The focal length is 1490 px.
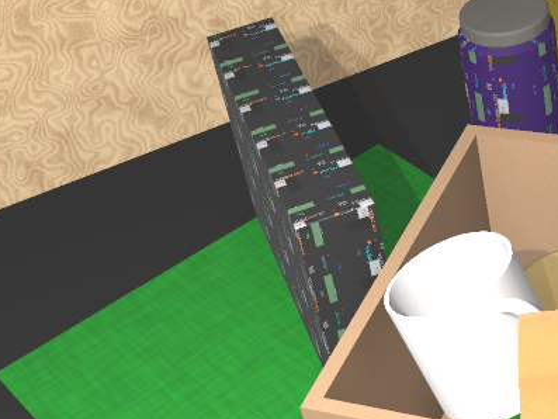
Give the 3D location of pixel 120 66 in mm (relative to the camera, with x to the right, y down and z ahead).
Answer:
(-155, -139, 1478)

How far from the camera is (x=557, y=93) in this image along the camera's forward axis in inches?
51.97

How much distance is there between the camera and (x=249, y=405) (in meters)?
1.18

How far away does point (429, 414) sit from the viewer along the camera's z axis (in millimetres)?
1096

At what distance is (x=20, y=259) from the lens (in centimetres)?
139.4

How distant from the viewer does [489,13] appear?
1292 millimetres

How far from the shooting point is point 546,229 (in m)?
1.14

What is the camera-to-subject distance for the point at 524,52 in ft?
4.17

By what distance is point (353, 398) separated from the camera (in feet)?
3.18

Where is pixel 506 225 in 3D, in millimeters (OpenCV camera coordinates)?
(177, 13, 1155)

